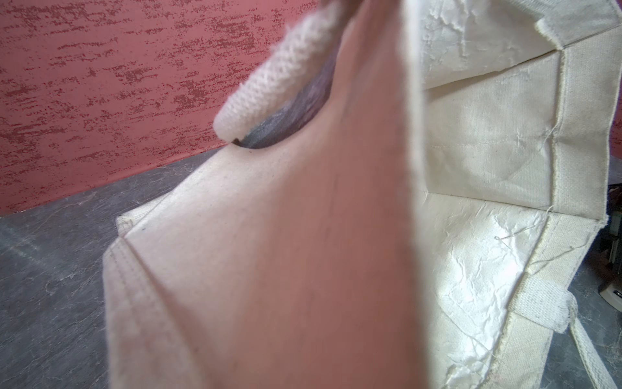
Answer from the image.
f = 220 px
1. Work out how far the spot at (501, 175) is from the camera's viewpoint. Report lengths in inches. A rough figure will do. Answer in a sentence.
From the viewpoint of this photo, the spot at (501, 175) is 9 in away.
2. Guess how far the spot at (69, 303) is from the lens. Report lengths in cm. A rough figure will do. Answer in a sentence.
The spot at (69, 303) lies at roughly 30 cm from the camera.
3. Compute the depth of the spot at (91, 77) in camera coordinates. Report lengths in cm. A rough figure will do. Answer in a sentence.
Relative to the camera, the spot at (91, 77) sits at a depth of 37 cm.
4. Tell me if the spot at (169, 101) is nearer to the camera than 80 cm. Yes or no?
yes
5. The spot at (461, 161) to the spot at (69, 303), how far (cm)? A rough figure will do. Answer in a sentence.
Going straight from the spot at (461, 161) to the spot at (69, 303) covers 54 cm.
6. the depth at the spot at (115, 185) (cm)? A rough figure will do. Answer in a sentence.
In camera coordinates, the spot at (115, 185) has a depth of 46 cm.
